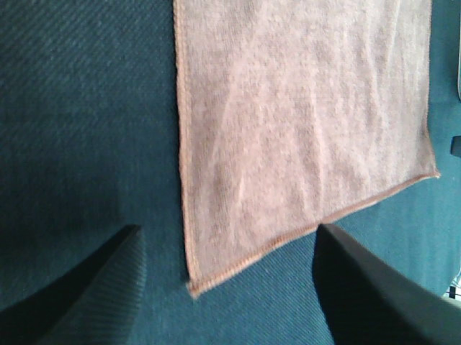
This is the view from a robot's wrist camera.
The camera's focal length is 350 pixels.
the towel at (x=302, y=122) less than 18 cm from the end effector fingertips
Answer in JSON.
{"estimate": true}

